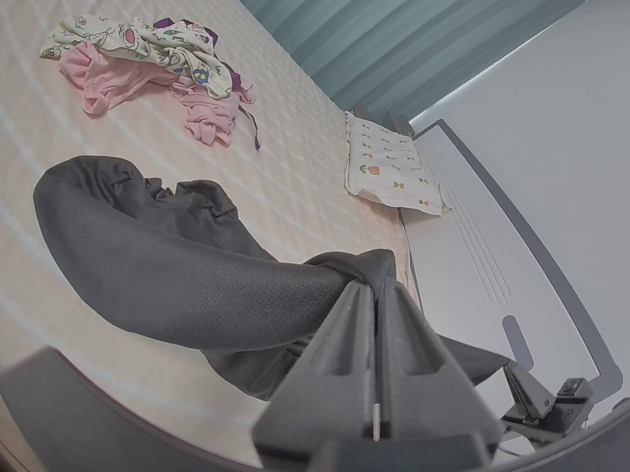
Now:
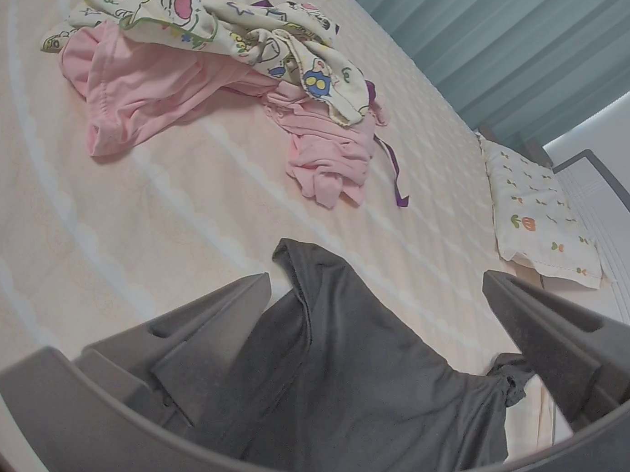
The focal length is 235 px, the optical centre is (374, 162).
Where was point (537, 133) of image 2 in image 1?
[405, 111]
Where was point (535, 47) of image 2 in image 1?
[398, 39]
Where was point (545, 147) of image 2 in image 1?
[410, 122]
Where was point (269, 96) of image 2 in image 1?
[174, 84]
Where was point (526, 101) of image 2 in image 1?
[392, 84]
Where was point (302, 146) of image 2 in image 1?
[193, 112]
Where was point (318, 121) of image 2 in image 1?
[201, 97]
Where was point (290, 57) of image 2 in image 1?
[185, 62]
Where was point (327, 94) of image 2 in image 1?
[206, 82]
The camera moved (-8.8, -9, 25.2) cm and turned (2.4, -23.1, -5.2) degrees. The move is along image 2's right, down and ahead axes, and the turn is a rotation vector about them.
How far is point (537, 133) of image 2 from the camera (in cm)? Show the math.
In image 1: (405, 111)
Lens distortion: too large to triangulate
Estimated depth ~ 132.5 cm
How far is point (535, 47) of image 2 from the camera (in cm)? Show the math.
In image 1: (398, 39)
Lens distortion: too large to triangulate
Estimated depth ~ 108.2 cm
